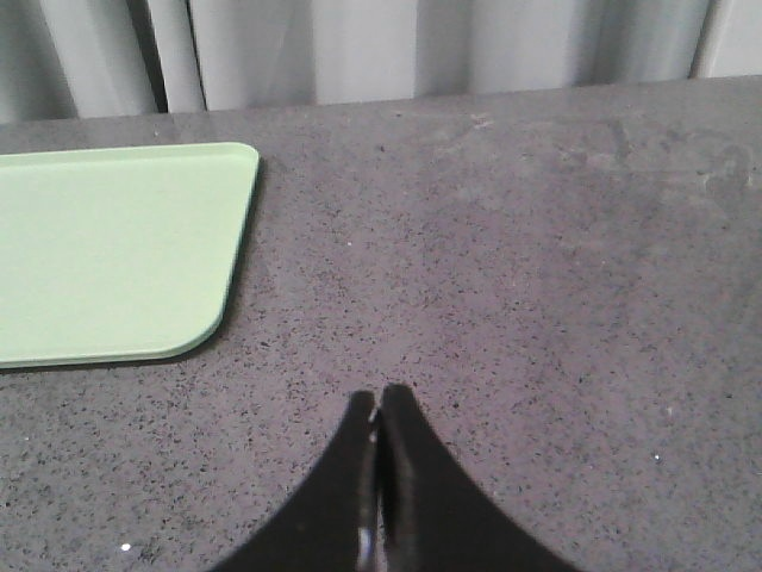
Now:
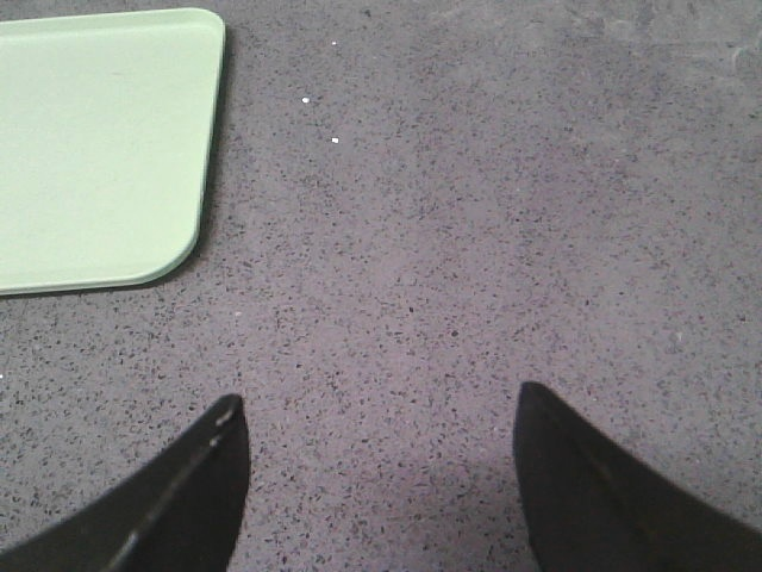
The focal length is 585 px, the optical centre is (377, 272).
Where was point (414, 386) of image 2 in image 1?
hidden
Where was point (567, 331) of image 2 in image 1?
[562, 405]
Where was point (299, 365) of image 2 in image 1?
[307, 432]
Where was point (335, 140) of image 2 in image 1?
[349, 243]
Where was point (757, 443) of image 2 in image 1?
[752, 509]
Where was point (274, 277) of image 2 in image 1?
[289, 354]
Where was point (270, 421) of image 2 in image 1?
[277, 482]
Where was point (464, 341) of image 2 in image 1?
[465, 412]
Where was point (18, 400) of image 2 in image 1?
[40, 460]
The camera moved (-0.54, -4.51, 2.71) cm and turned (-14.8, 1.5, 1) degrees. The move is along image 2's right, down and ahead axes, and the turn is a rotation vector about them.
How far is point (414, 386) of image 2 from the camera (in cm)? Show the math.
Match in image 1: hidden, so can't triangulate
Depth: about 29.3 cm
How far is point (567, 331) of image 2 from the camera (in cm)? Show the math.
Match in image 1: (562, 405)
Lens distortion: small
Without the rotation = (562, 405) rotated by (14.8, -1.5, -1) degrees = (542, 248)
Shift in y = 248 - 331 = -83 px
Pixels from centre = 248 - 272 = -24 px
Depth = (focal length * move down - pixels from centre * move ahead) / shift = (585 * (-4.51) - (-24) * 2.71) / (-83) = (-2638.35 - (-65.04)) / (-83) = -2573.31 / (-83) = 31.0 cm
